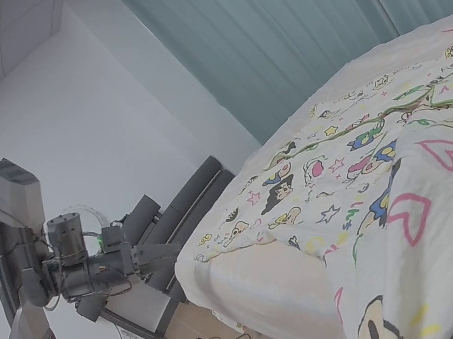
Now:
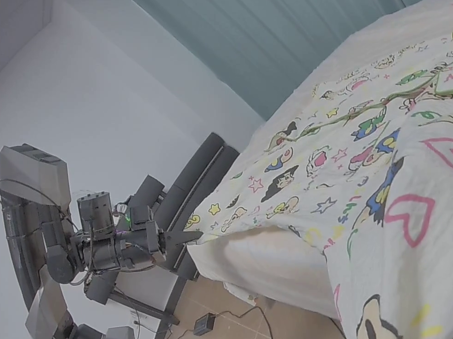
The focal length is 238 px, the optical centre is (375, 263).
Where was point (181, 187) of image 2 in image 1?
[176, 208]
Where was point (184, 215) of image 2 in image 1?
[182, 232]
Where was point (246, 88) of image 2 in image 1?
[245, 113]
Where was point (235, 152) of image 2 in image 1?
[231, 175]
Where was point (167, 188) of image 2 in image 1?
[162, 209]
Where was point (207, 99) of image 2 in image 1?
[206, 122]
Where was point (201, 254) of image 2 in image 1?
[187, 280]
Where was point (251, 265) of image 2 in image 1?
[229, 298]
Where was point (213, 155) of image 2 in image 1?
[210, 178]
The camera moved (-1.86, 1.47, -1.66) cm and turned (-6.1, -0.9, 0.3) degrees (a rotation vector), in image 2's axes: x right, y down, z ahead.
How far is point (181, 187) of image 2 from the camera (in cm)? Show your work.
Same point in image 1: (176, 208)
Lens distortion: too large to triangulate
Estimated depth ≈ 153.5 cm
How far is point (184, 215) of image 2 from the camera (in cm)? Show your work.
Same point in image 1: (182, 232)
Lens distortion: too large to triangulate
Estimated depth ≈ 157.2 cm
